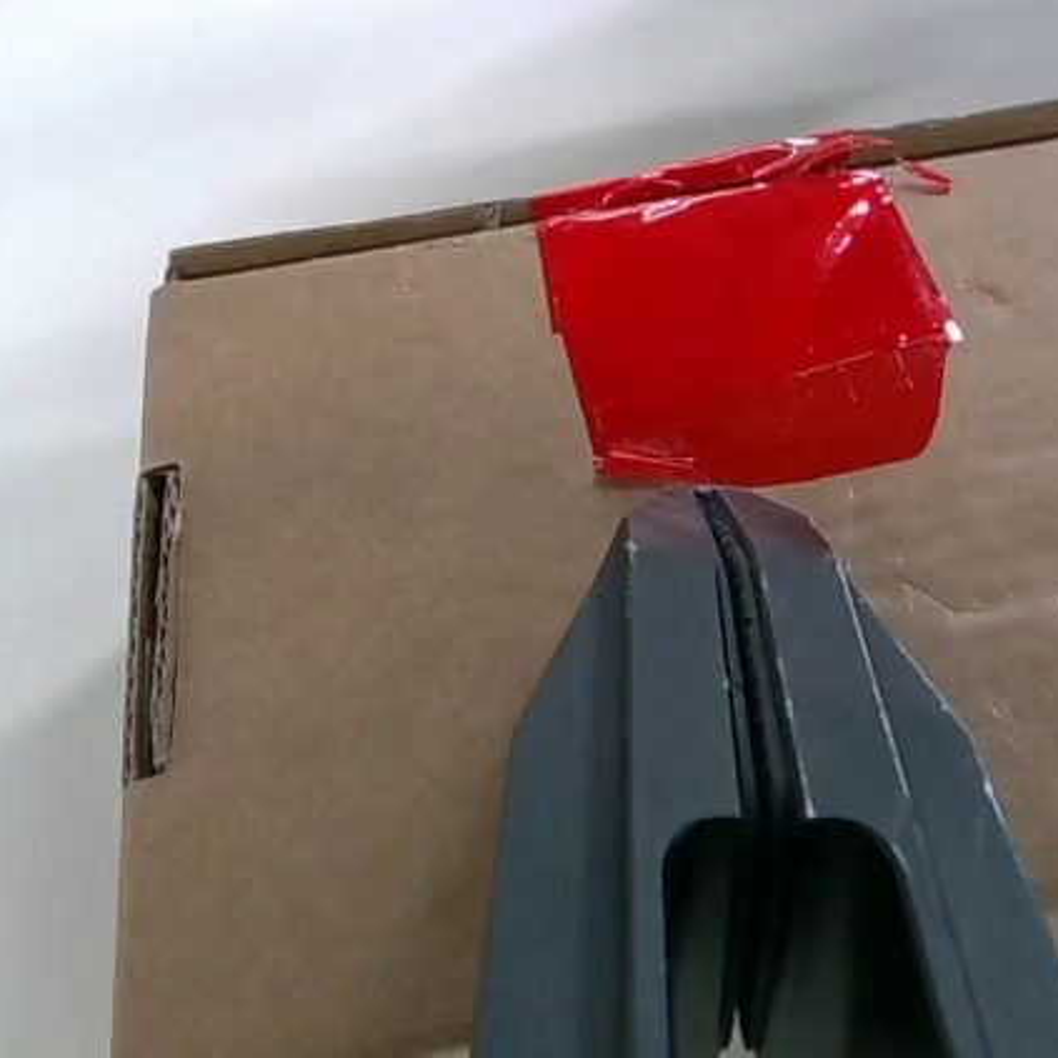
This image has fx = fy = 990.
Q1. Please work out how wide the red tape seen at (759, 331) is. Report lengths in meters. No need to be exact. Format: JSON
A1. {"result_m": 0.05}

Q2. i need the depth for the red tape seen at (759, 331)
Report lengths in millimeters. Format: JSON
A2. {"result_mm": 118}

